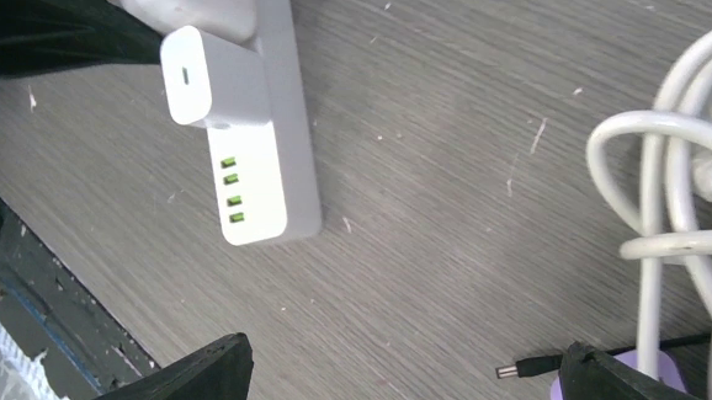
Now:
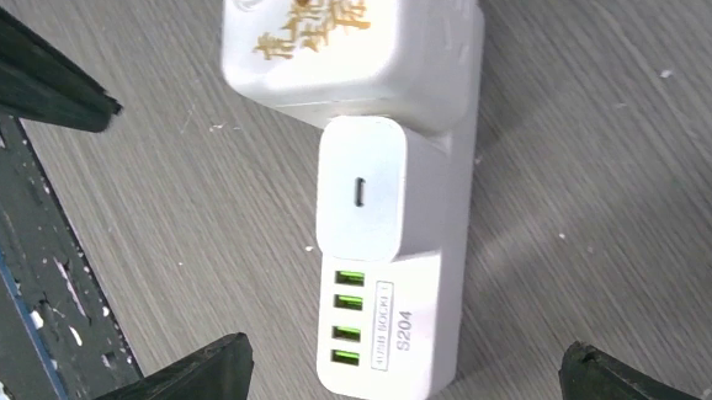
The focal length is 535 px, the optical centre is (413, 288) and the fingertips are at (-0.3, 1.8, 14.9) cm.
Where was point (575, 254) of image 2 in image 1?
[392, 143]
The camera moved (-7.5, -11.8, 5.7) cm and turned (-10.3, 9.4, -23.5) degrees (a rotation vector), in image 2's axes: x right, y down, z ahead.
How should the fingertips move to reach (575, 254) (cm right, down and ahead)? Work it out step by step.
Same point in image 1: (392, 143)
Lens distortion: small
With the camera's turn undone = (392, 143) rotated by (10.3, -9.4, 23.5) degrees = (386, 19)
Disparity in y = 19 − 254 = -235 px
Pixels from centre = 19 − 288 = -269 px
Depth = (focal length × move down − pixels from centre × move ahead) / disparity = (535 × (-11.8) − (-269) × 5.7) / (-235) = (-6313 − (-1533.3)) / (-235) = -4779.7 / (-235) = 20.3 cm
Right of the camera = (x − centre x) × depth / focal length = (575 − 413) × 20.3 / 535 = 6.1 cm
Down from the camera = (y − centre y) × depth / focal length = (254 − 288) × 20.3 / 535 = -1.3 cm
Offset = (right, down, depth) − fingertips = (6.1, -1.3, 20.3) − (-0.3, 1.8, 14.9) = (6.4, -3.1, 5.4) cm
Between the fingers? no
